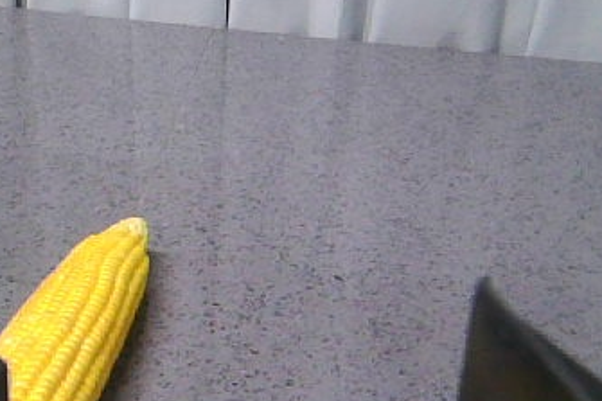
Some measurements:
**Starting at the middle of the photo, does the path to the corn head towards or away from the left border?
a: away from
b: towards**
b

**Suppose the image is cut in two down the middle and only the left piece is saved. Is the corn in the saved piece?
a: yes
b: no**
a

